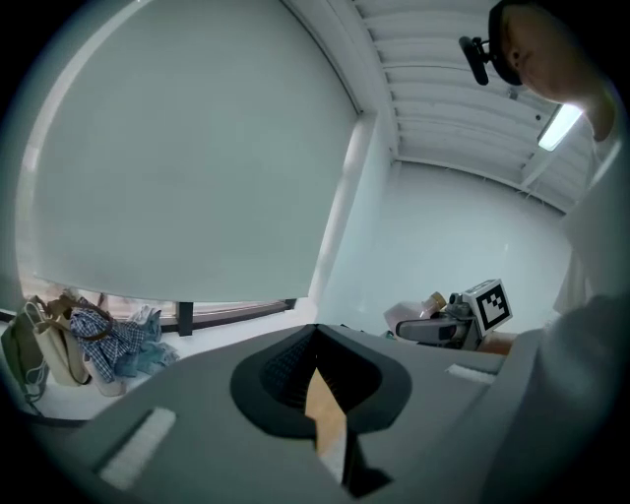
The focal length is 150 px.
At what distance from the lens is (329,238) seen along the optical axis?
1.253 m

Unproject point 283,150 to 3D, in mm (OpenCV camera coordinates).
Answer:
(-185, -578, 744)

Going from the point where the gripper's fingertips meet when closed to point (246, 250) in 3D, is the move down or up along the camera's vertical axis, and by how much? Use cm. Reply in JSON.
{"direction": "up", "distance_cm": 5.5}

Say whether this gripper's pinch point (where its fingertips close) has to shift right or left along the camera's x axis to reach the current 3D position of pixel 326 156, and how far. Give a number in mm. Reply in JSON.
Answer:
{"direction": "right", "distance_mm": 77}

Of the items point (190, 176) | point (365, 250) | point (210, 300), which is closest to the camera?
point (190, 176)

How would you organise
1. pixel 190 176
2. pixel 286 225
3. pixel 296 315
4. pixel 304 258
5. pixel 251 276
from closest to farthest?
pixel 190 176 → pixel 251 276 → pixel 286 225 → pixel 304 258 → pixel 296 315

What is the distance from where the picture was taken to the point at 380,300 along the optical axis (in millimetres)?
1889

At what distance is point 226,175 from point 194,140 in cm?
20.8

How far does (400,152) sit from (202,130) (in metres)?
2.439

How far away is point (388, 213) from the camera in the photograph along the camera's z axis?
1952 mm

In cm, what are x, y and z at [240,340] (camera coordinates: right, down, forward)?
(-45.5, 54.6, 76.9)

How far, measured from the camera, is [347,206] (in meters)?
1.210

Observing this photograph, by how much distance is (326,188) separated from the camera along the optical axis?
3.708 feet

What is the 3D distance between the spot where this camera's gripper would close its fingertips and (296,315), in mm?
1336

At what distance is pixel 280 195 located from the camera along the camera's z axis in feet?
2.717

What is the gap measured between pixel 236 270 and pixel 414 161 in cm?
260.1

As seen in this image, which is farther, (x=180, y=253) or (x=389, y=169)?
(x=389, y=169)

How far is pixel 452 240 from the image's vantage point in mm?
1526

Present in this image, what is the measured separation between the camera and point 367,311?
76.73 inches

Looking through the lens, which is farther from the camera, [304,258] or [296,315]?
[296,315]

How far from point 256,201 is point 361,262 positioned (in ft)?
4.829

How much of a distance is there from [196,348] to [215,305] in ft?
1.247

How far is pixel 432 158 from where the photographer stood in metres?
1.585

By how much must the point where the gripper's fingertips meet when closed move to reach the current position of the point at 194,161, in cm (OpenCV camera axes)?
(-49.2, -41.1, 33.2)

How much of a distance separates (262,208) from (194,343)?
828 millimetres

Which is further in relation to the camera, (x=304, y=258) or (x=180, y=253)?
(x=304, y=258)

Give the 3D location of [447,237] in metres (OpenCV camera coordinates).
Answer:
(1.727, -0.173, 1.559)
